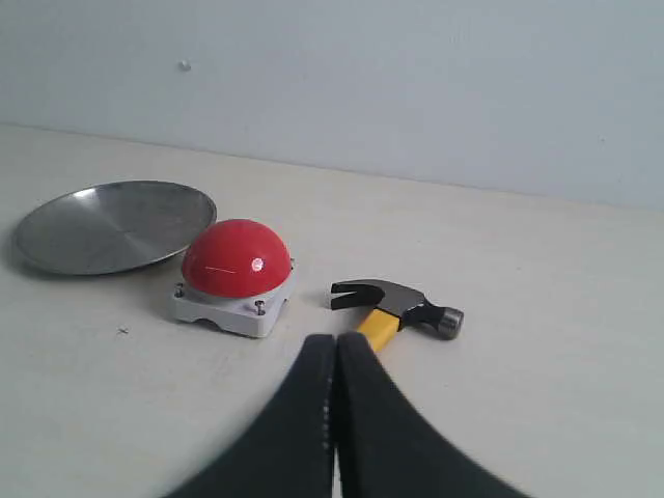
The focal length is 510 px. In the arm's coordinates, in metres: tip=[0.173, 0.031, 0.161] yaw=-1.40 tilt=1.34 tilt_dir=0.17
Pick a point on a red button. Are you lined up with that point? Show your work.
Red button: pixel (236, 259)
Where the gripper would land if lowered straight down: below the image
Error right in the image ~ -0.073 m
Error up in the image ~ 0.248 m
Image right, in the arm's axes = (cos(yaw), sin(yaw)) = (cos(-1.40), sin(-1.40)) = (0.170, -0.985)
Image up, in the arm's axes = (-sin(yaw), cos(yaw)) = (0.985, 0.170)
Move = error right * image right + error up * image up = -0.073 * (0.170, -0.985) + 0.248 * (0.985, 0.170) = (0.232, 0.114) m
Goal = tip + move = (0.173, 0.031) + (0.232, 0.114) = (0.405, 0.145) m
Distance to move = sqrt(0.232**2 + 0.114**2) = 0.258 m
Lined up (within 0.02 m)? 0.258 >= 0.02, so no
